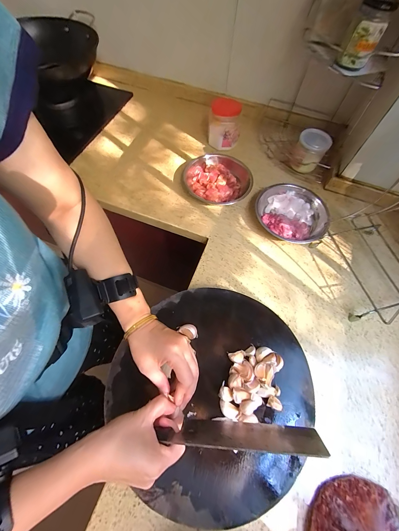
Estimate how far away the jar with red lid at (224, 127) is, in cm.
71.5
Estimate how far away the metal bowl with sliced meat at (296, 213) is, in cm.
61.7
